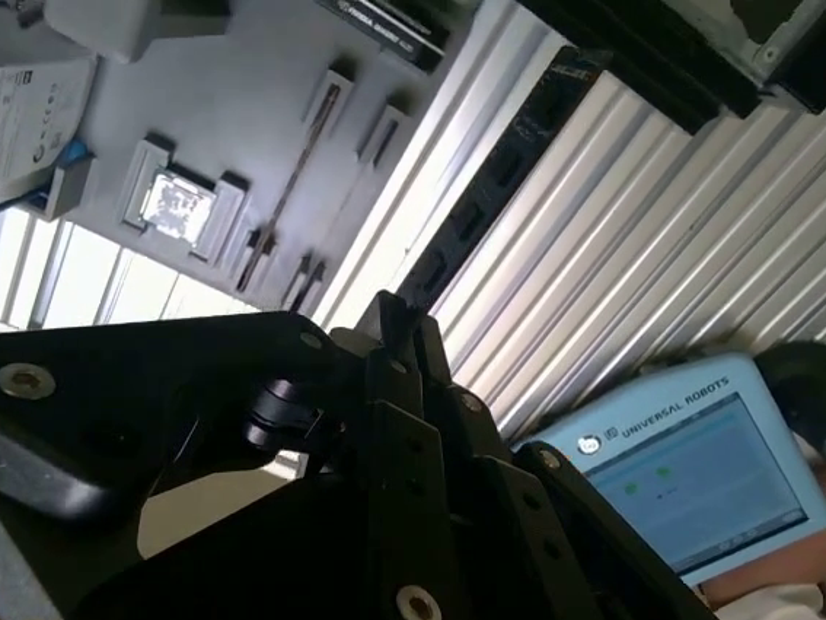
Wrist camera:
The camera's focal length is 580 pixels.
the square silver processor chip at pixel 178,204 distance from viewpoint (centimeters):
34
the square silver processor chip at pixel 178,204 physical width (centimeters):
4
